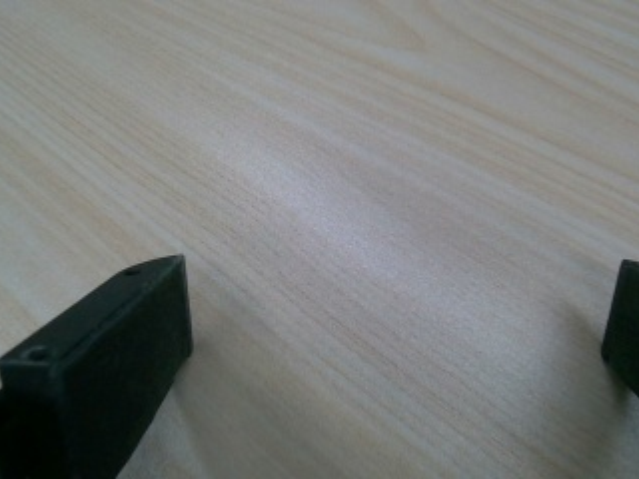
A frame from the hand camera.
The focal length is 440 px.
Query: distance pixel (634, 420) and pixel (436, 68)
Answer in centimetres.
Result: approx. 10.9 centimetres
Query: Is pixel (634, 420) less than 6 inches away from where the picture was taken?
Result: yes
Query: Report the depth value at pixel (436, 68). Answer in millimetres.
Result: approx. 136 millimetres
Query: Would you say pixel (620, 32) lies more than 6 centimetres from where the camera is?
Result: yes
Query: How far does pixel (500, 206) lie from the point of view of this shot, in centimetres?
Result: approx. 11.1 centimetres
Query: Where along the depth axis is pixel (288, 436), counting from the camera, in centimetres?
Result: approx. 9.0 centimetres
